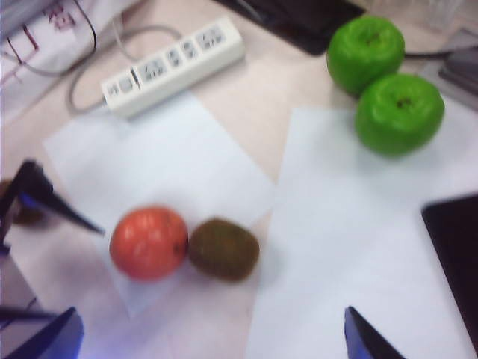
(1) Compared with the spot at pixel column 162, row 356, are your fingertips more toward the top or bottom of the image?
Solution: The fingertips are nearer the top of the image than the spot at pixel column 162, row 356.
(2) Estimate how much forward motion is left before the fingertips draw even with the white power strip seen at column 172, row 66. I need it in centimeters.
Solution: Around 39.1 centimeters to go.
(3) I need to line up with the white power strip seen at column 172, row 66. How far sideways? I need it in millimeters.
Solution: About 91 millimeters to the left, I think.
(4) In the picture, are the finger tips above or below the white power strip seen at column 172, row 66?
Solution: The finger tips appear below the white power strip seen at column 172, row 66 in the picture.
